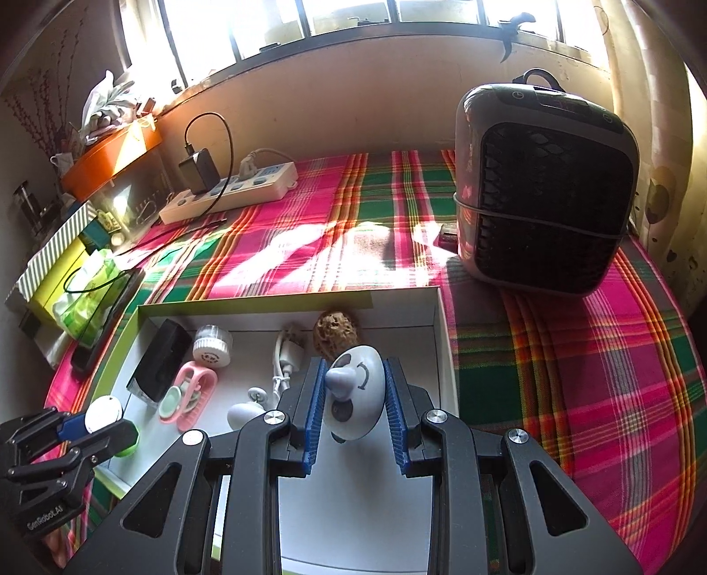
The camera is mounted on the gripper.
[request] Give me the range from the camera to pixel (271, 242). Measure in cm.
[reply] Looks like 25.8 centimetres.
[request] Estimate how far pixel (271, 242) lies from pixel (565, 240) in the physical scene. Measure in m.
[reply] 0.246 metres
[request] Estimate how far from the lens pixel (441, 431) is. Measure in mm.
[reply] It's 70 millimetres away.
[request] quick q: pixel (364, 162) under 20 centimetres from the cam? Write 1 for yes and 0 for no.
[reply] 0
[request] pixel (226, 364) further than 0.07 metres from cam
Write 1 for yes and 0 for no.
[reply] 1
